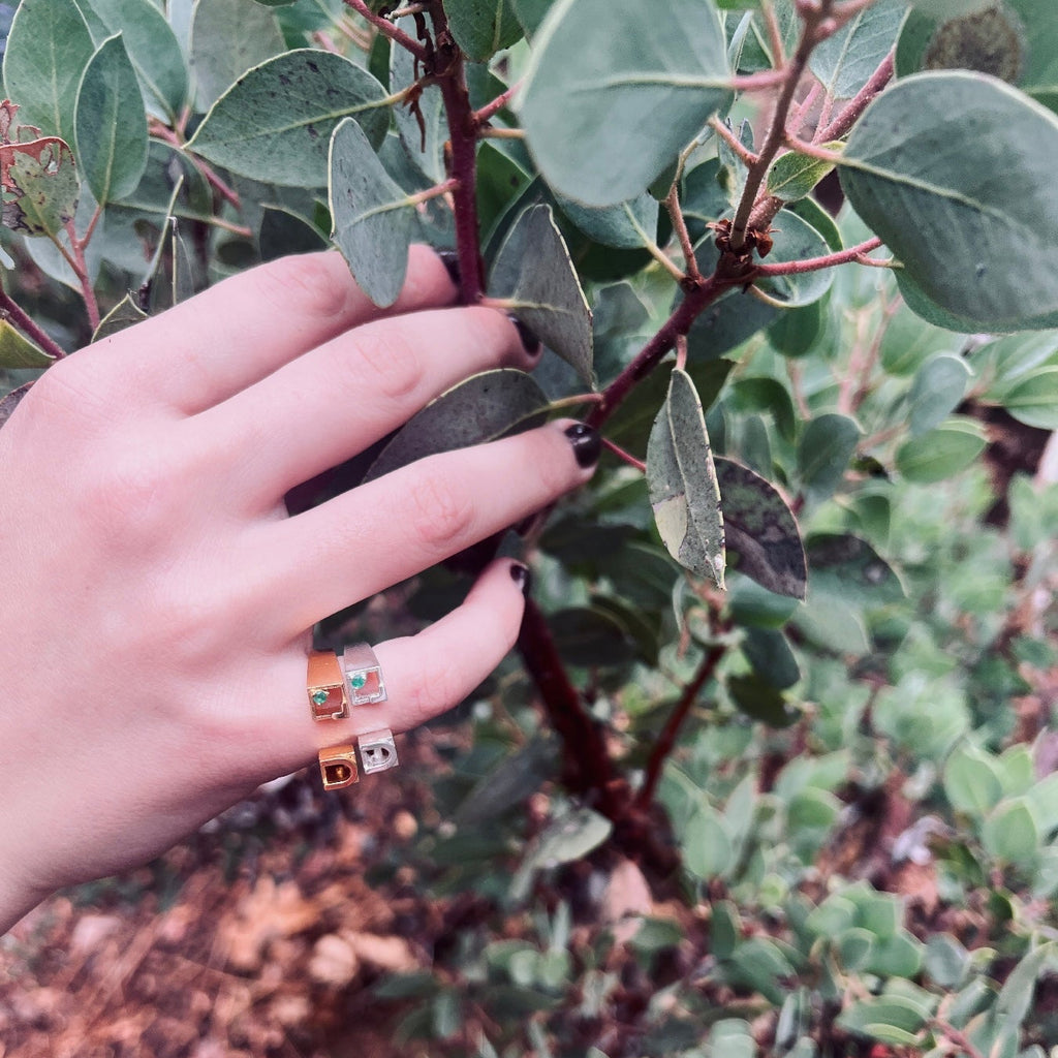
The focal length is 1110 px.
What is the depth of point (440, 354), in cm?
26.4
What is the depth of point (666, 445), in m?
0.23
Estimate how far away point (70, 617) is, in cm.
26.2
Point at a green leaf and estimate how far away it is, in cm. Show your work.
Location: (687, 483)
Endpoints: (672, 372), (699, 576)
Apparent size = sqrt((699 - 672)**2 + (576 - 372)**2) = 206 px
Actual size ~ 4.1 cm
Depth = focal length * actual size / apparent size = 1110 * 4.1 / 206 = 22.1 cm
